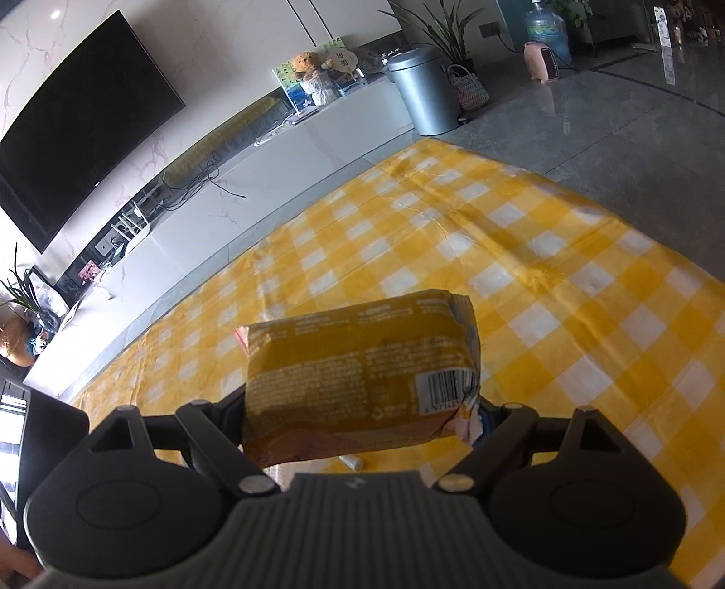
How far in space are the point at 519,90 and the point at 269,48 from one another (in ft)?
4.33

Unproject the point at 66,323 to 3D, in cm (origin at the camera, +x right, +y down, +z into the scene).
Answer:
(-169.3, 10.3, 142.1)

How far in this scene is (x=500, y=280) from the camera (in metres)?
0.25

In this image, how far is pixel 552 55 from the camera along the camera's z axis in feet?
4.09

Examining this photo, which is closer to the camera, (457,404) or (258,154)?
(457,404)

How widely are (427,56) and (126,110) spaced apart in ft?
4.56

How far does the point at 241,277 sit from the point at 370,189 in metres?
0.21

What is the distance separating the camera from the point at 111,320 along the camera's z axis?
1546mm

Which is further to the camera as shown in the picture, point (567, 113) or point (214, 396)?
point (567, 113)

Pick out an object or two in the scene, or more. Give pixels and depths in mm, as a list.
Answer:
- grey tiled floor (589, 118): 1022 mm
- long white cabinet (272, 181): 1481 mm
- dark tv (86, 154): 1137 mm
- grey bin (423, 93): 1247 mm
- yellow packet (358, 376): 103 mm

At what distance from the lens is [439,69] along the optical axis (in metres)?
1.18

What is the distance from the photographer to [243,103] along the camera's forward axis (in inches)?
55.79

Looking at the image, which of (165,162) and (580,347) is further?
(165,162)

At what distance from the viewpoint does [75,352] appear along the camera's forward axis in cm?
154.3

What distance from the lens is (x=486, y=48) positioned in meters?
1.59

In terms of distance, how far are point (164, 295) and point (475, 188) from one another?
1.71m

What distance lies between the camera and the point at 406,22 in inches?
53.85

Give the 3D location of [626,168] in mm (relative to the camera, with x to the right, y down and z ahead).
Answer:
(880, -450, 782)
